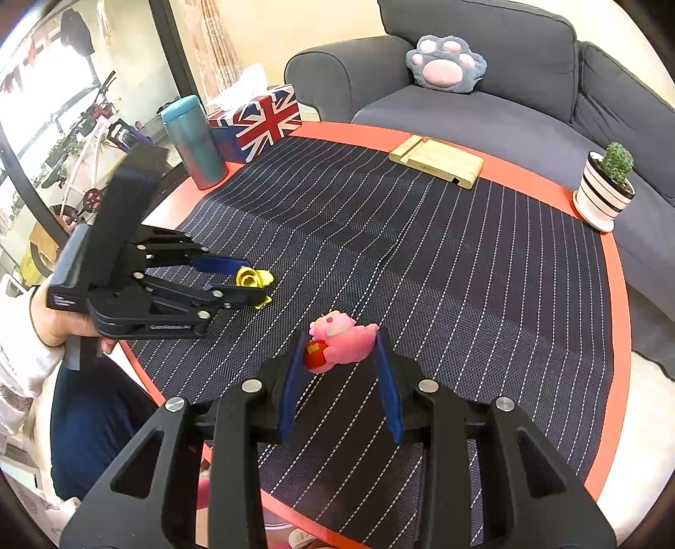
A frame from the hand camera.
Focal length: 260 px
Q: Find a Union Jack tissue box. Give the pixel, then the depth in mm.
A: (257,120), 379 millimeters
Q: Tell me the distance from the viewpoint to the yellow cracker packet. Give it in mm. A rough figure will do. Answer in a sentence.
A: There isn't a yellow cracker packet in this view.
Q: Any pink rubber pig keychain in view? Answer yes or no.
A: yes
